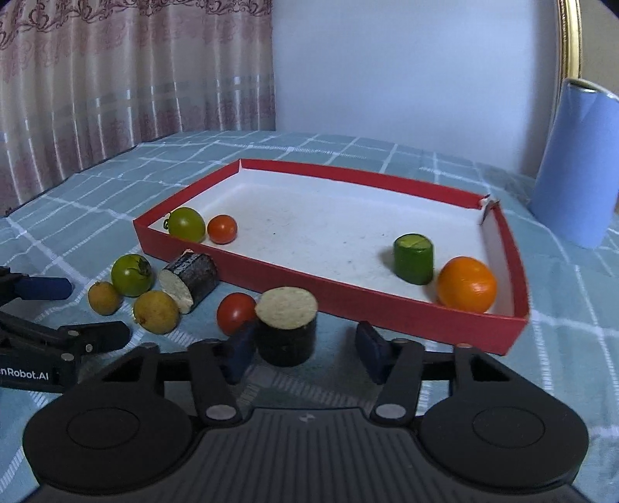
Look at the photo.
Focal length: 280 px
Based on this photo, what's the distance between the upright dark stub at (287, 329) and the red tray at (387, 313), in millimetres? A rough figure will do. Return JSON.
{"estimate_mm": 64}
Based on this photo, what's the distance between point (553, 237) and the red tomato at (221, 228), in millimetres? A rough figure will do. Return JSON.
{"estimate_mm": 403}
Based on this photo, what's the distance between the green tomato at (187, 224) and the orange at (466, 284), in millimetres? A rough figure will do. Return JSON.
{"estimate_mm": 221}
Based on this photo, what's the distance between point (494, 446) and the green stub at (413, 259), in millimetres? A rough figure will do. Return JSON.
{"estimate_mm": 172}
